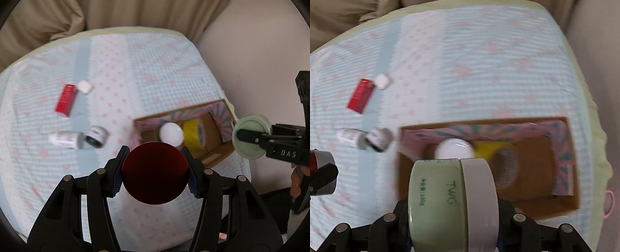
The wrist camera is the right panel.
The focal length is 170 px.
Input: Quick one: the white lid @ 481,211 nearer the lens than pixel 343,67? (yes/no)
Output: Yes
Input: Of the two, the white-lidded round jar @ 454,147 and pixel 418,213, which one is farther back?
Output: white-lidded round jar @ 454,147
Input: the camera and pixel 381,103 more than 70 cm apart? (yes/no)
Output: No
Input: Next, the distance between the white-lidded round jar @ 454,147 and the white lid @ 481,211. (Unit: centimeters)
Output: 23.5
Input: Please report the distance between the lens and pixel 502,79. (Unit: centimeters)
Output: 39.2
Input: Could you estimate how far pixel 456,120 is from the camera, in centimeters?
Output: 37.5
